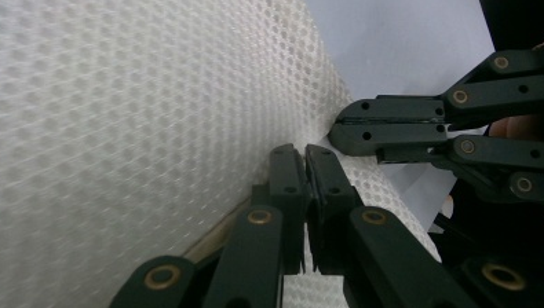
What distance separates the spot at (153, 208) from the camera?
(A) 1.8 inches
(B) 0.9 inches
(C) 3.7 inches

C

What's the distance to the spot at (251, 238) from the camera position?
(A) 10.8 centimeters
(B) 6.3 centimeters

B

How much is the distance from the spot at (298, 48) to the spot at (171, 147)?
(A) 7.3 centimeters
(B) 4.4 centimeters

A

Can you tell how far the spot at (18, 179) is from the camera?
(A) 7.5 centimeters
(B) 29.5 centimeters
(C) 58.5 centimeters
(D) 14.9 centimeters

A

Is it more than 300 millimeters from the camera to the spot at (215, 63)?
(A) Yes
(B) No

B

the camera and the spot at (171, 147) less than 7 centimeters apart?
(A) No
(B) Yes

A

